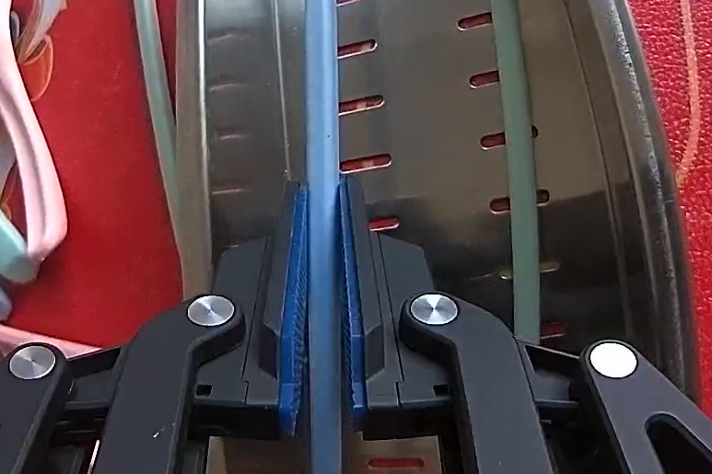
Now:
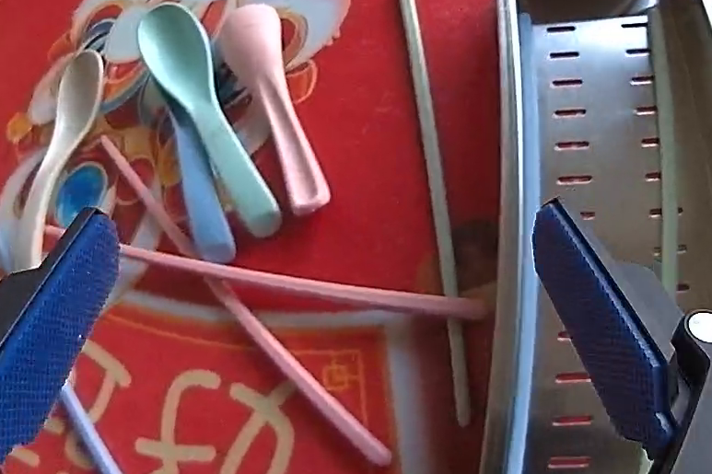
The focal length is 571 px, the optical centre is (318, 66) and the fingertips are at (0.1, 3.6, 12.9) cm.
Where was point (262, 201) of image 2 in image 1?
[6, 244]
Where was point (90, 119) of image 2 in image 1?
out of view
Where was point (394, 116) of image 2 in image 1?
[125, 91]
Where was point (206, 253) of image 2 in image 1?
out of view
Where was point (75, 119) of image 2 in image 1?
out of view
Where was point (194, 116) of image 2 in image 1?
out of view
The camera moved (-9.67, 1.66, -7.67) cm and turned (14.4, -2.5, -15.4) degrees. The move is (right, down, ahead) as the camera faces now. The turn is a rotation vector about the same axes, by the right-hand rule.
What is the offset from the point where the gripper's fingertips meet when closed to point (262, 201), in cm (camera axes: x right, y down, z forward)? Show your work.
Match in image 1: (6, 244)
Lens distortion: too large to triangulate
Depth by eye ≈ 23.5 cm
Right of the camera ≈ -2.4 cm
Down from the camera ≈ 5.7 cm
From the fingertips = (right, down, depth) − fingertips = (-2.4, 5.7, 23.5) − (0.1, 3.6, 12.9) = (-2.5, 2.1, 10.6) cm
Between the fingers? no
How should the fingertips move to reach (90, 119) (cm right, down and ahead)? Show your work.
Match in image 1: out of view, so can't triangulate
Depth by eye ≈ 30.3 cm
Right of the camera ≈ -12.9 cm
Down from the camera ≈ 3.0 cm
From the fingertips = (right, down, depth) − fingertips = (-12.9, 3.0, 30.3) − (0.1, 3.6, 12.9) = (-13.0, -0.6, 17.4) cm
Between the fingers? no
